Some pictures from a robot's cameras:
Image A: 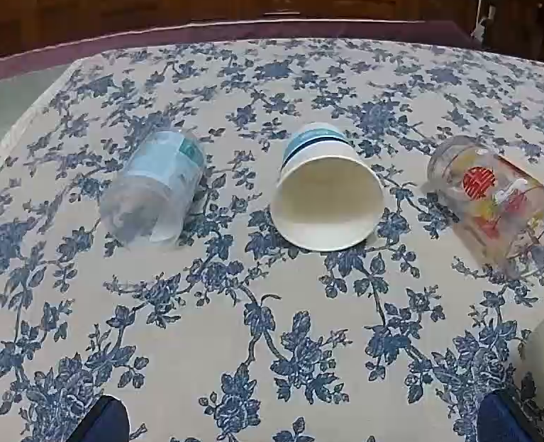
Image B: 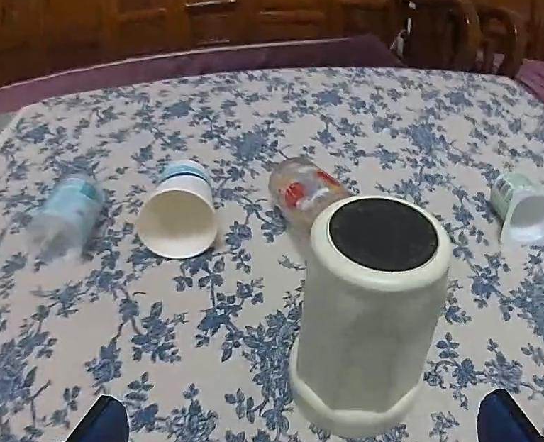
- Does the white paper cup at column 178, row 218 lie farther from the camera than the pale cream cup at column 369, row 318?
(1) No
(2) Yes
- 2
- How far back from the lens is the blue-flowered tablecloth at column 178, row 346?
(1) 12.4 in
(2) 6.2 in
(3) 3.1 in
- 1
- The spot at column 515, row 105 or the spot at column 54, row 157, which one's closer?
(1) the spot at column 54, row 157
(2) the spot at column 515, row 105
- 1
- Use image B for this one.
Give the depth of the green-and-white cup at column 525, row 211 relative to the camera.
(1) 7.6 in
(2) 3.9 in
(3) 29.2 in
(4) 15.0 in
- 4
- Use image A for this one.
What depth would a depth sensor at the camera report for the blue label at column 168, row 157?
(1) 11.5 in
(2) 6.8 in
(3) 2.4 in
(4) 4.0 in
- 1
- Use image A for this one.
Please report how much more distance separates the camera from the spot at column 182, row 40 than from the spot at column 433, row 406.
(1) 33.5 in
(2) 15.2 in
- 1
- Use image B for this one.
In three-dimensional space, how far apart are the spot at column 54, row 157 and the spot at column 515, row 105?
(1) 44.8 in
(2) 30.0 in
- 2
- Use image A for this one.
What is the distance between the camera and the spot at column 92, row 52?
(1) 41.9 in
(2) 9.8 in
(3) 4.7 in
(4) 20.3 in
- 1
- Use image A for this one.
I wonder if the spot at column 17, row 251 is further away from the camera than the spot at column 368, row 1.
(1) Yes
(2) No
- 2
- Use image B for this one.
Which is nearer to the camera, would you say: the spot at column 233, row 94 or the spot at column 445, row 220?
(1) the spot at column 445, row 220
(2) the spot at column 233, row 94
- 1
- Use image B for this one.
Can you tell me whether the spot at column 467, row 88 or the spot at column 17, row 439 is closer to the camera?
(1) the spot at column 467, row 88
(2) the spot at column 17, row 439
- 2
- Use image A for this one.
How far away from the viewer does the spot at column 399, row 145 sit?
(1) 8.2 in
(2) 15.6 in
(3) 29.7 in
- 2
